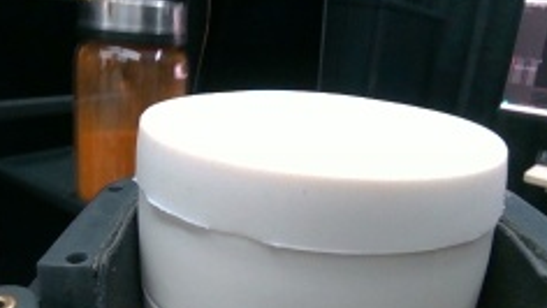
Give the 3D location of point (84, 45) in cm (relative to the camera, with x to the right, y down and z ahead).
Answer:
(-9.0, -5.2, 23.9)

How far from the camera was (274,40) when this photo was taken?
4.467ft

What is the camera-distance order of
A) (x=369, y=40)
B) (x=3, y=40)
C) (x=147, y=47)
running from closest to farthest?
1. (x=147, y=47)
2. (x=3, y=40)
3. (x=369, y=40)

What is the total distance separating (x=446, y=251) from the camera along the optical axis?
6.9 centimetres

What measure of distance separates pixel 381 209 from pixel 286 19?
4.369ft

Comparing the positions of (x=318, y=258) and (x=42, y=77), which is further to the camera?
(x=42, y=77)

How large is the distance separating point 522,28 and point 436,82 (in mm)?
478

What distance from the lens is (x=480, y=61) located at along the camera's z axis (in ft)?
7.136

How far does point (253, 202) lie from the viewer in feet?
0.208

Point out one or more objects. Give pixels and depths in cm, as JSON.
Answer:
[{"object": "white lid", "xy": [323, 174], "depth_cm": 6.2}, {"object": "orange jar", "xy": [128, 86], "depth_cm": 24.1}]

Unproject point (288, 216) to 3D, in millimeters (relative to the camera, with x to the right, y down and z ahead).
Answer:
(2, 8, 63)

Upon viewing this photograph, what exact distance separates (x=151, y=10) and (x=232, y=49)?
44.52 inches

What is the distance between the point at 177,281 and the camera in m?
0.072

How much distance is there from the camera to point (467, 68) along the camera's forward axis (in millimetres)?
2210

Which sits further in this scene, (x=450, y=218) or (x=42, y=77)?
(x=42, y=77)

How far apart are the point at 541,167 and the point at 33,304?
5.749 feet

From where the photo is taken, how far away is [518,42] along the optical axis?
186.7 centimetres

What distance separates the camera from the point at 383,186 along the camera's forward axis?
6.3 cm
